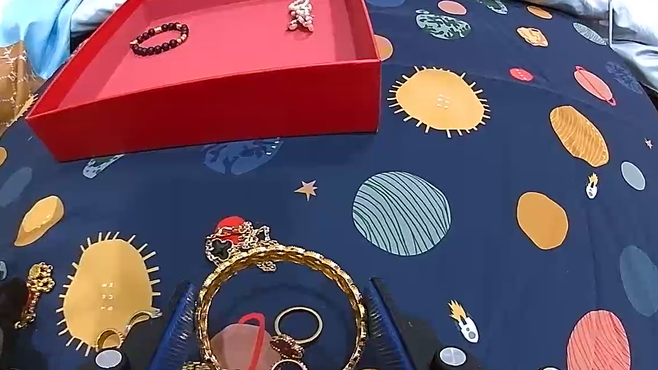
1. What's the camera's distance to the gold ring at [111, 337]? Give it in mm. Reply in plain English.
157 millimetres from the camera.
